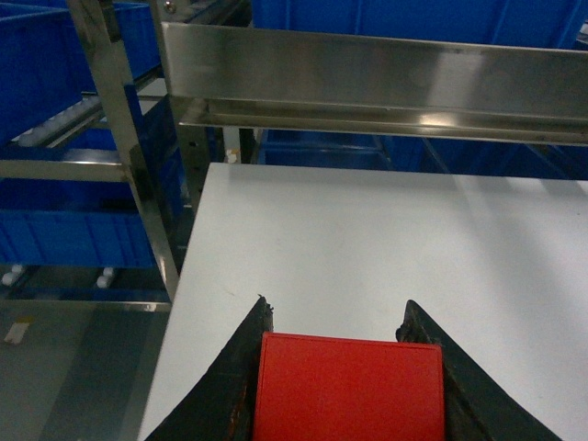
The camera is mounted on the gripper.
I'm checking: the magnetic block at x=349, y=389 further than 3 centimeters from the camera?
=> yes
What distance is the spot at pixel x=115, y=127 from the camera at in centimeters? Number only.
=> 53.8
Is it the case that the spot at pixel x=346, y=56 is closer to the camera than the counter at x=367, y=249?
=> yes
